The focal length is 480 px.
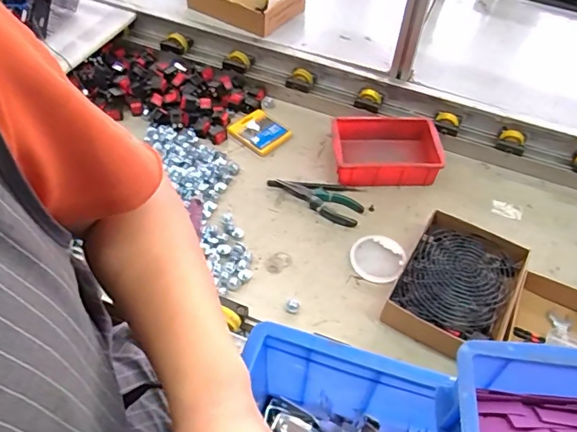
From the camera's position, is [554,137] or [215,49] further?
[215,49]

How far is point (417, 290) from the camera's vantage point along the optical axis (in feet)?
2.247

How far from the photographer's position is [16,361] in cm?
20.7

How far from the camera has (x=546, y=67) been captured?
129.2cm

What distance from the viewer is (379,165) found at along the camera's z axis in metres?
0.841

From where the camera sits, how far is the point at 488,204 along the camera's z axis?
2.774 ft

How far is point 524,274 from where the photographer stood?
715 mm

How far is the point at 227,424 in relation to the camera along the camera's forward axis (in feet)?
0.834

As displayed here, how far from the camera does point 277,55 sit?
1.015 m

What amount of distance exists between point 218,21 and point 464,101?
552 mm

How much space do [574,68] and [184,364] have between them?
137.8cm

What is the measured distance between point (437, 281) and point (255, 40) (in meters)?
0.643

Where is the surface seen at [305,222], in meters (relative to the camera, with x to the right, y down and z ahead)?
(0.030, 0.010, 0.819)

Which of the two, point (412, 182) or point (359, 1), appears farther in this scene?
point (359, 1)

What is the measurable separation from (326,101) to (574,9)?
0.779 meters

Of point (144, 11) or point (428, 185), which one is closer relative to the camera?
point (428, 185)

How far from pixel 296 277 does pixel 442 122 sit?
434mm

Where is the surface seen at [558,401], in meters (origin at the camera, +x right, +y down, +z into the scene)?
(0.220, 0.152, 0.374)

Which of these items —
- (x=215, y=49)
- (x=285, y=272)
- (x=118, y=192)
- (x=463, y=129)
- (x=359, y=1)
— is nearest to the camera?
(x=118, y=192)

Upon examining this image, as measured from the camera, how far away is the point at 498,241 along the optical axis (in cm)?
74.3

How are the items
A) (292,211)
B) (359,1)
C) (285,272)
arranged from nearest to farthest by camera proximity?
(285,272) → (292,211) → (359,1)

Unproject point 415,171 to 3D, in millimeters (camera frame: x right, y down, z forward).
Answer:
(228, -81, 845)

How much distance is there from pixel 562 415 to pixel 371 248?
0.435 meters
